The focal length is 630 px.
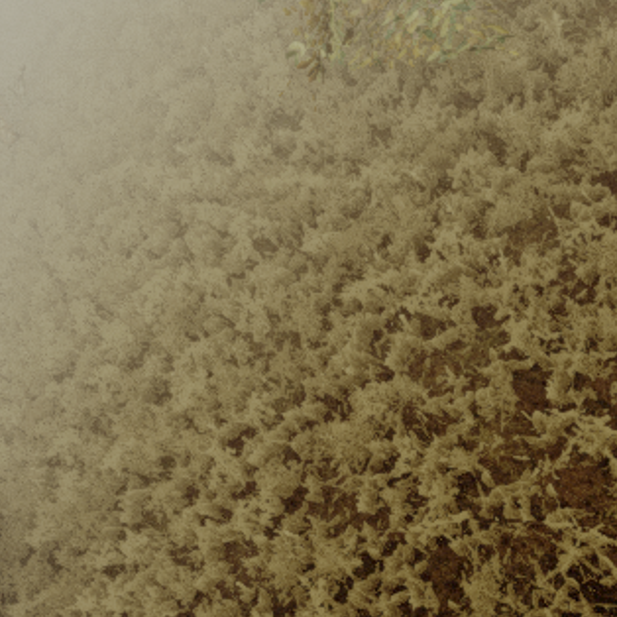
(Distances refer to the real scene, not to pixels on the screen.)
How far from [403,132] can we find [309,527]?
15.7ft

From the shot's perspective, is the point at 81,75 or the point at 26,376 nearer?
the point at 26,376

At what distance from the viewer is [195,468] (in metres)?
7.42

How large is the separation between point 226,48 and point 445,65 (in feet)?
14.3

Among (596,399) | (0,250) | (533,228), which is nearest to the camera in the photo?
(596,399)

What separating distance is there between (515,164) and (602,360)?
2408mm

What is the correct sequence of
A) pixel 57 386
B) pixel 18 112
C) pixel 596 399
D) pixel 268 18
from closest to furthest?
pixel 596 399, pixel 57 386, pixel 268 18, pixel 18 112

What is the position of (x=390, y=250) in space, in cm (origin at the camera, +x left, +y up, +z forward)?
(-87, 64, 737)

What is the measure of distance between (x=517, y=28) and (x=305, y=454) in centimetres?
585

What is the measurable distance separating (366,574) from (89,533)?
389 centimetres

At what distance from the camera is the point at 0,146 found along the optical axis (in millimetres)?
14942

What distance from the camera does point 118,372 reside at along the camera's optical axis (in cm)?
873

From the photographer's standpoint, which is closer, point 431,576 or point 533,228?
point 431,576

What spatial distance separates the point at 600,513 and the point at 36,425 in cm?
757

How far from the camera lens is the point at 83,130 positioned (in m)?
13.3

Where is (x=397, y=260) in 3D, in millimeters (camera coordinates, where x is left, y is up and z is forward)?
(-968, 538, 7482)

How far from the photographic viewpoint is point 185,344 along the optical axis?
8.59 meters

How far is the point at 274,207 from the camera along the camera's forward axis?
28.2ft

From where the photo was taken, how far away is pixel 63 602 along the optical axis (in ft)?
24.5

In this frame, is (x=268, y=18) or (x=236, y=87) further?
(x=268, y=18)

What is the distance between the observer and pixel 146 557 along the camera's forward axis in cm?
729

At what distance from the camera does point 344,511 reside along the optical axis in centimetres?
657

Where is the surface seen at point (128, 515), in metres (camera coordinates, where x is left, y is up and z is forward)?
(2.35, -2.70, 7.80)
